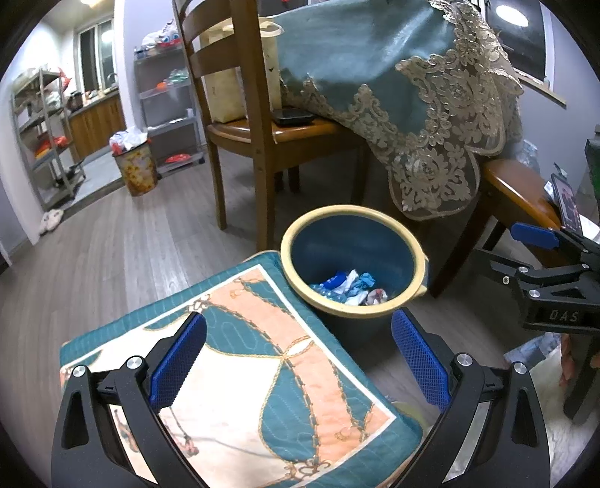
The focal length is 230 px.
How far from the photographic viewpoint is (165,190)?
1.110 m

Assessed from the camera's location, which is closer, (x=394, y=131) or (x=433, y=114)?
(x=433, y=114)

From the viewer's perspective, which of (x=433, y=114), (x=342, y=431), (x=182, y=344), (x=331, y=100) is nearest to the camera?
(x=182, y=344)

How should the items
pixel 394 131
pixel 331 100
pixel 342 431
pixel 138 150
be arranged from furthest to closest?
pixel 138 150
pixel 331 100
pixel 394 131
pixel 342 431

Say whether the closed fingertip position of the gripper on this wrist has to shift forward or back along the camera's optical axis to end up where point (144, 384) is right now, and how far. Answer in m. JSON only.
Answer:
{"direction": "back", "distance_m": 0.073}

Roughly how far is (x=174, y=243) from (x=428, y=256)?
951 millimetres

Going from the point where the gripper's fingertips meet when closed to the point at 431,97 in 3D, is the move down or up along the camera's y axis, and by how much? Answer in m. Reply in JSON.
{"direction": "up", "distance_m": 0.273}

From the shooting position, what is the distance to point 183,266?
2.346 feet

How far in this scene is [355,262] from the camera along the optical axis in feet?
1.848

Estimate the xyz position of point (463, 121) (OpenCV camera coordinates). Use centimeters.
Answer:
(26.4, -20.4, 26.3)

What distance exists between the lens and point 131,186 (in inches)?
40.67

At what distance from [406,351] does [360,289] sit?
46.0 centimetres

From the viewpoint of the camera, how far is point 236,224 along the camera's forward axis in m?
0.870

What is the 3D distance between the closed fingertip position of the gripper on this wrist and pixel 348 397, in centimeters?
20.2

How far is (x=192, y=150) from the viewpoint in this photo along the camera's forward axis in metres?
1.324

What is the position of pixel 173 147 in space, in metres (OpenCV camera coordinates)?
(-0.829, -0.651, 1.236)

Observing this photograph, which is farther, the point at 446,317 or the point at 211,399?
the point at 446,317

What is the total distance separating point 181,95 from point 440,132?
148.5cm

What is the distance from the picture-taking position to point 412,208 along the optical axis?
1.414 ft

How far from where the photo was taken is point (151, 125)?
1.026 meters

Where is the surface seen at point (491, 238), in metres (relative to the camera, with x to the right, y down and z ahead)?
(0.730, -0.034, 0.659)

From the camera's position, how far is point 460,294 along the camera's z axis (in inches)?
24.39

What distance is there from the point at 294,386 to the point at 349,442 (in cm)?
10.6

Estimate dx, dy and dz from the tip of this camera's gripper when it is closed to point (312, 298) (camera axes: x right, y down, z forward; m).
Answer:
(0.016, 0.037, 0.193)

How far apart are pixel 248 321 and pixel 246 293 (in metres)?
0.050

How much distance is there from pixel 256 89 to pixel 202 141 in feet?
4.177
